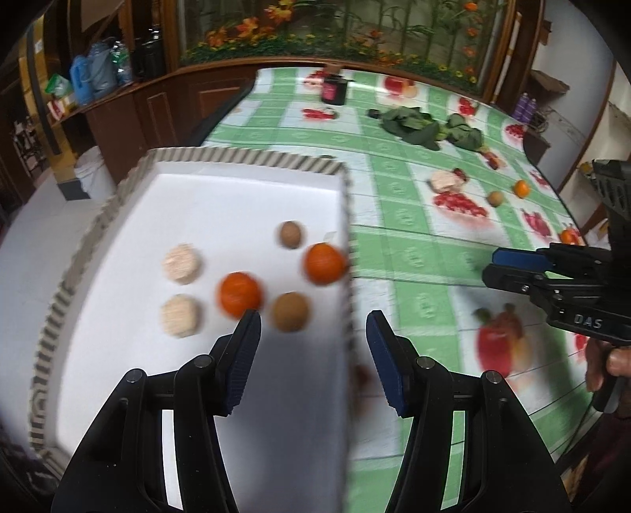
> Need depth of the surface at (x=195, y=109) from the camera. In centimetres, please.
106.1 centimetres
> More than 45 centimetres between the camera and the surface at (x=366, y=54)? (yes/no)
yes
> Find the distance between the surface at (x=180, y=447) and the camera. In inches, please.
1.6 inches
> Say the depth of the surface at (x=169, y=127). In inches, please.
42.7 inches
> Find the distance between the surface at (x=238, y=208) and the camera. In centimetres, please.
22.5 centimetres
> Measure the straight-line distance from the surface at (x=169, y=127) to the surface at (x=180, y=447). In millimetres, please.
1540 millimetres
